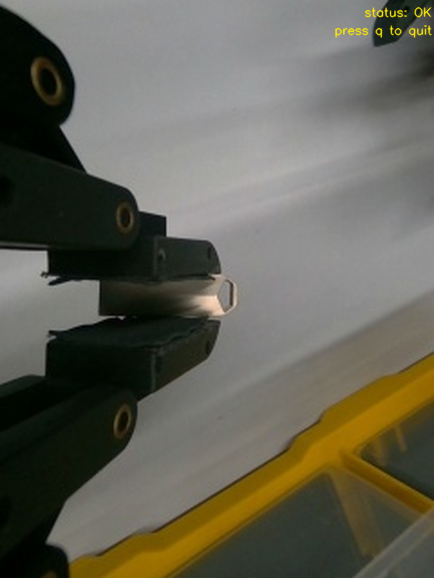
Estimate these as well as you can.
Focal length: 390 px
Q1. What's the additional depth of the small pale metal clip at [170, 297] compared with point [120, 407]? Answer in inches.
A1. 0.9

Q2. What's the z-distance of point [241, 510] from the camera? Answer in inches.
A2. 7.6

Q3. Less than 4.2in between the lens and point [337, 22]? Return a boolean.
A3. false

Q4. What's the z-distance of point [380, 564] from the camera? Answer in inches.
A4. 5.2

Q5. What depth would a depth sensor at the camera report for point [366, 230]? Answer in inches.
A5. 9.9

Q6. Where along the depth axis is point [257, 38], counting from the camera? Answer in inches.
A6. 9.0

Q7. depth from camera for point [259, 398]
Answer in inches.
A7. 8.8

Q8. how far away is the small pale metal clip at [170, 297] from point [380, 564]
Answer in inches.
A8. 4.5

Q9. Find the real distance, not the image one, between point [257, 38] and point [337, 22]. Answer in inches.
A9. 2.6

